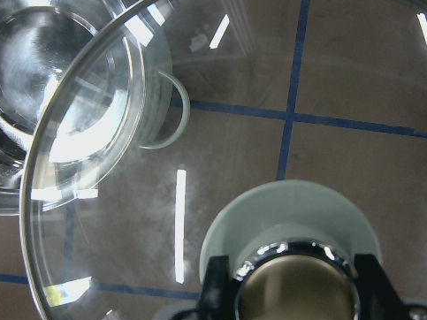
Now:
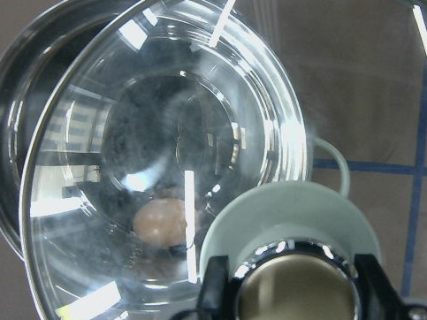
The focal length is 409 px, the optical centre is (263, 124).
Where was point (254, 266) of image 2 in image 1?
moved
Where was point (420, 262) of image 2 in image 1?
hidden
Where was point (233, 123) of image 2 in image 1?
hidden
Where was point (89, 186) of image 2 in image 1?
out of view
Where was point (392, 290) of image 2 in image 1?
on the gripper
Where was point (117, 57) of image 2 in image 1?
out of view
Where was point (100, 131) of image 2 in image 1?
out of view
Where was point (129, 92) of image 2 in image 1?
out of view
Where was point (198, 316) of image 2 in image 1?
on the gripper
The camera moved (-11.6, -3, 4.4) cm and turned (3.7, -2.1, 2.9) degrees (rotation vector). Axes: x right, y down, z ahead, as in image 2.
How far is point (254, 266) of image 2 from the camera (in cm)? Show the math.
In image 1: it moved, so can't triangulate
Estimated depth: about 13.2 cm
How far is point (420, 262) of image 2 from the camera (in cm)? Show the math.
In image 1: hidden, so can't triangulate
Estimated depth: about 44.3 cm
